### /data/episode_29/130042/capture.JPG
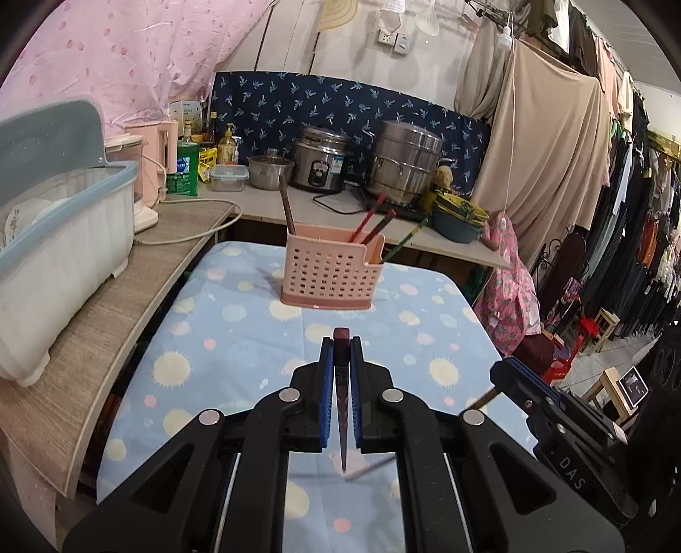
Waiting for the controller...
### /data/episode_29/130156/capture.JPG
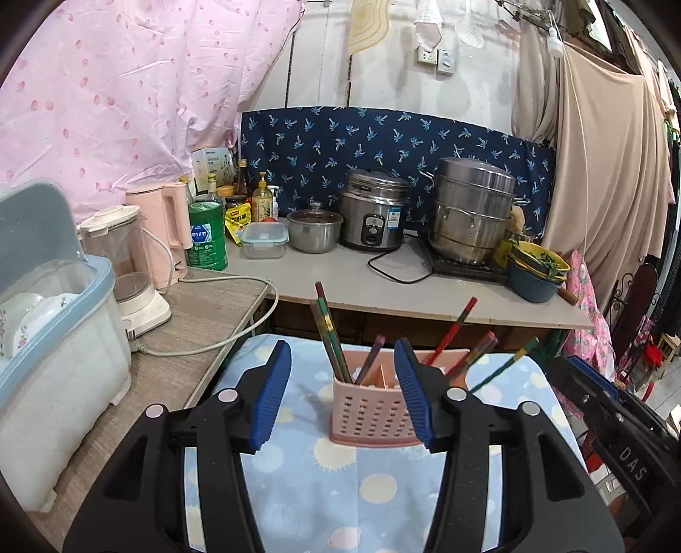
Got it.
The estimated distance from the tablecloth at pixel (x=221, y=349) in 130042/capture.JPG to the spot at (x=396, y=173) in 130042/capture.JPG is 83.3 cm.
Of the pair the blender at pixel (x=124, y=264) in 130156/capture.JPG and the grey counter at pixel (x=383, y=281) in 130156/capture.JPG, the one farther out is the grey counter.
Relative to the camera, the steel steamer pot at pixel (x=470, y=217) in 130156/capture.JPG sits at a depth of 69.5 cm.
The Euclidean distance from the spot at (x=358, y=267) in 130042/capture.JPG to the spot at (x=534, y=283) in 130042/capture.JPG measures 141.1 cm.
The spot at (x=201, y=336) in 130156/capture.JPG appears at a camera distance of 41.7 cm.
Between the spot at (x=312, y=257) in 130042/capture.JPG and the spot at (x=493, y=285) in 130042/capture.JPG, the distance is 92.9 cm.
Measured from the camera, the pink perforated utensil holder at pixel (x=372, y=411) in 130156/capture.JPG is 28.9 cm away.
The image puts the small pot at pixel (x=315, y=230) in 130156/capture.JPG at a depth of 81.1 cm.
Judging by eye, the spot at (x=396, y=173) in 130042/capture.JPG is 91.1 cm from the camera.
